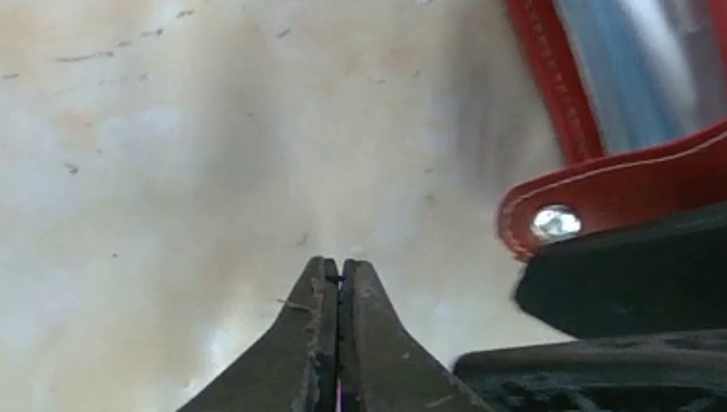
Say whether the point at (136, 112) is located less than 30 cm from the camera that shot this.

Yes

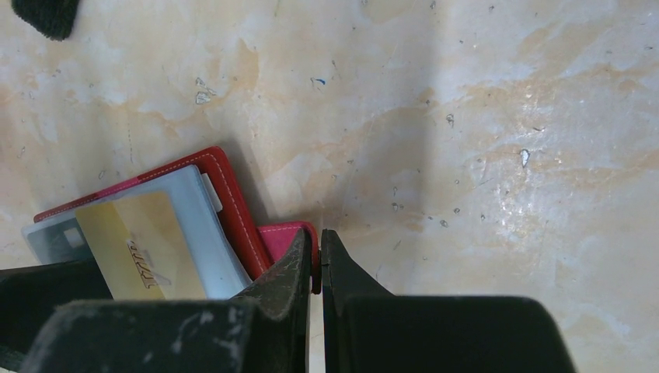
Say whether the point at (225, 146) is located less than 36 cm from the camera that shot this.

Yes

